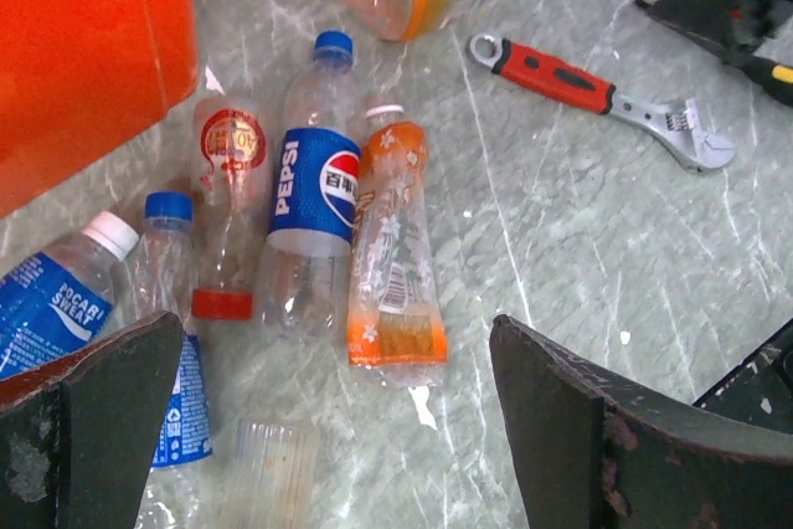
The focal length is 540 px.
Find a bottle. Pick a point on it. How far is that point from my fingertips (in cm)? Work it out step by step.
Where the fingertips would meet: at (334, 323), depth ≈ 14.9 cm
Bottle: at (304, 266), depth ≈ 34.4 cm
Ahead = object depth − fingertip depth = 34.4 − 14.9 = 19.5 cm
Right of the fingertips ≈ -2.7 cm
Down from the fingertips ≈ -1.4 cm
Total distance = √(ahead² + right² + down²) = √(19.5² + (-2.7)² + (-1.4)²) = 19.7 cm
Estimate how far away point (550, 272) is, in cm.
43.0
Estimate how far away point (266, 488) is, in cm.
34.8
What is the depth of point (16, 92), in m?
0.282
